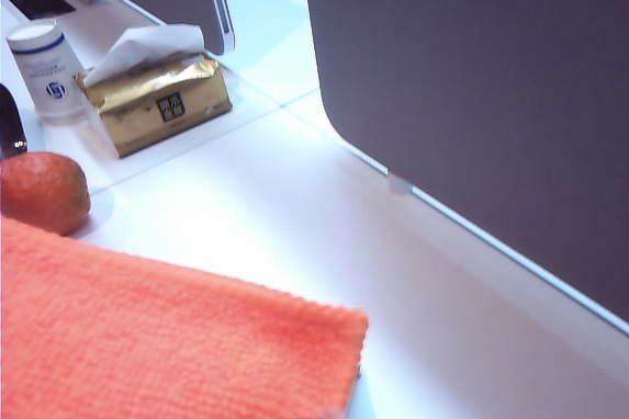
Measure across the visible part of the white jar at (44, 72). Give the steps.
Actual size ≈ 5.9 cm
Opposite edges: (25, 81), (76, 59)
Size in the image = √((76 − 25)² + (81 − 59)²) = 56 px
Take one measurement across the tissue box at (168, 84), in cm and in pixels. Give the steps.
Actual size ≈ 13.0 cm
Opposite edges: (100, 115), (217, 64)
Size in the image = √((217 − 100)² + (115 − 64)²) = 128 px
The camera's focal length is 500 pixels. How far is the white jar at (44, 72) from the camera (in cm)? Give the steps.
Distance = focal length × actual size / size in the image = 500 × 5.9 / 56 = 52.7 cm
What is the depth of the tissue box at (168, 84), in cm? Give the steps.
Distance = focal length × actual size / size in the image = 500 × 13.0 / 128 = 50.8 cm
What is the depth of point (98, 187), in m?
0.494
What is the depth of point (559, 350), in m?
0.335
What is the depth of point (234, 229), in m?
0.439
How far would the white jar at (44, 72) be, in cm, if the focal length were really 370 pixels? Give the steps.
Distance = focal length × actual size / size in the image = 370 × 5.9 / 56 = 39.0 cm
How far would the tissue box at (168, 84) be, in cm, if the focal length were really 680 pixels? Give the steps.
Distance = focal length × actual size / size in the image = 680 × 13.0 / 128 = 69.1 cm
